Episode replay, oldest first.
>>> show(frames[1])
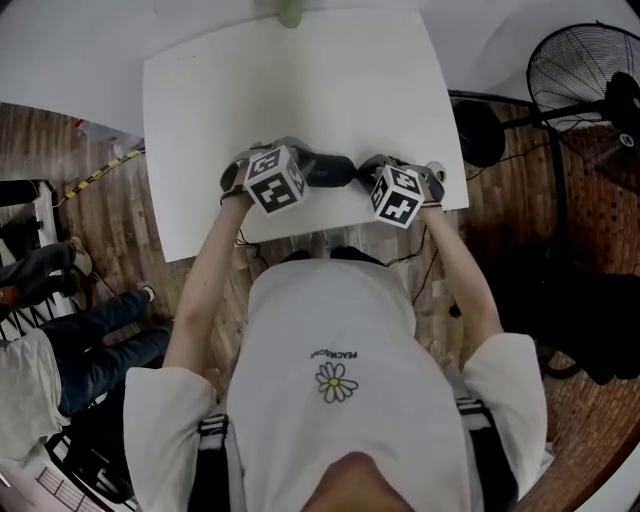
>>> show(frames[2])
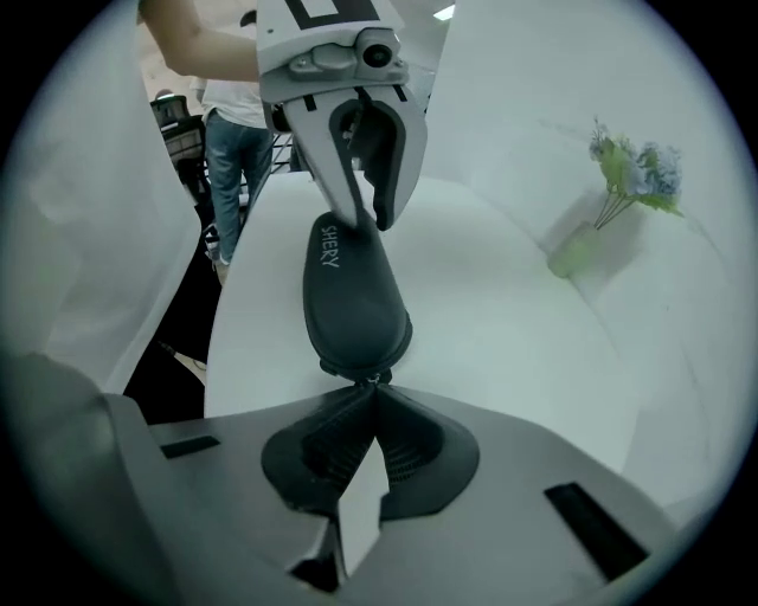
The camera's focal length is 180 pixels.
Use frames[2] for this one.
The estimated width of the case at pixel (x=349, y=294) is 0.07 meters.
